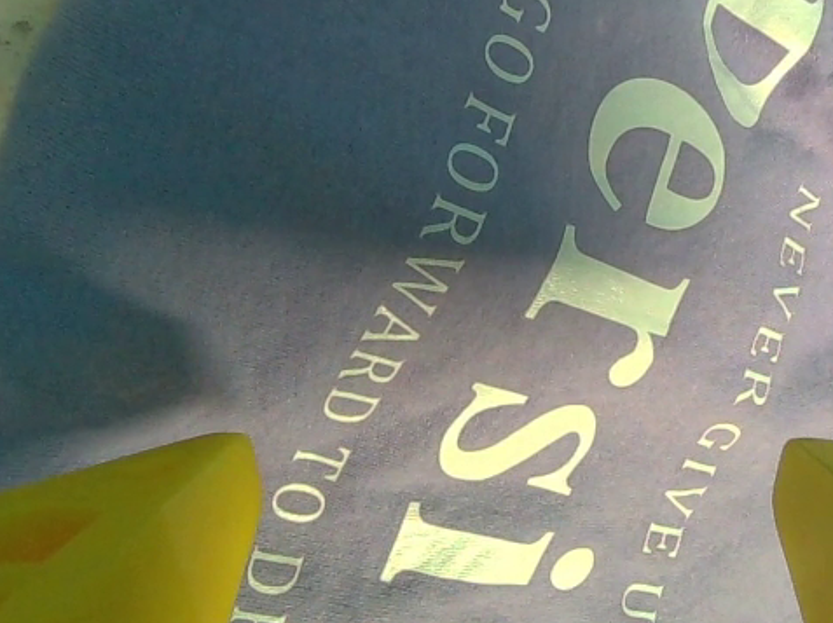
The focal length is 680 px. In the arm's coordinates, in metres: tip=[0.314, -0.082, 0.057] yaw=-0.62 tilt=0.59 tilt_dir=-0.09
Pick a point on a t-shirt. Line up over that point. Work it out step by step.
T-shirt: at (528, 163)
Where the gripper would land: (435, 394)
Gap right in the image ~ 0.015 m
Gap up in the image ~ 0.039 m
Image right, in the arm's axes = (cos(yaw), sin(yaw)) = (cos(-0.62), sin(-0.62)) = (0.814, -0.581)
Image up, in the arm's axes = (-sin(yaw), cos(yaw)) = (0.581, 0.814)
Move = gap right * image right + gap up * image up = 0.015 * (0.814, -0.581) + 0.039 * (0.581, 0.814) = (0.035, 0.023) m
Target = tip + move = (0.314, -0.082) + (0.035, 0.023) = (0.349, -0.059) m
Distance to move = sqrt(0.035**2 + 0.023**2) = 0.042 m
Already lined up (within 0.02 m)? 0.042 >= 0.02, so no
